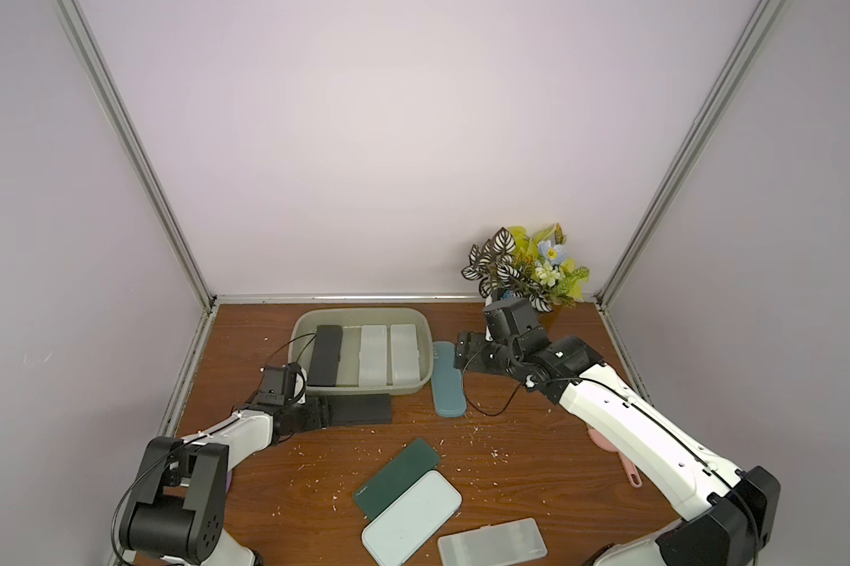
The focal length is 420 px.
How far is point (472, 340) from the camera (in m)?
0.699
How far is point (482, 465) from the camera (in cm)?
91.3
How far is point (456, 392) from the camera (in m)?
1.017
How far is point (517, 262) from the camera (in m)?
0.930
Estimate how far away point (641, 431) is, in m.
0.466
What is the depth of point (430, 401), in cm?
100.8
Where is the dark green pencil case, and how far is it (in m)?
(409, 467), 0.898 m
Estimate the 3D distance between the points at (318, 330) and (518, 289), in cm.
52.5
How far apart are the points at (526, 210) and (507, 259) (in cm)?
22.6
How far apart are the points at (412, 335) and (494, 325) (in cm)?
52.4
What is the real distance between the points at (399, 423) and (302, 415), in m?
0.250
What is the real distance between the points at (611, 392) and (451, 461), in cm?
49.4
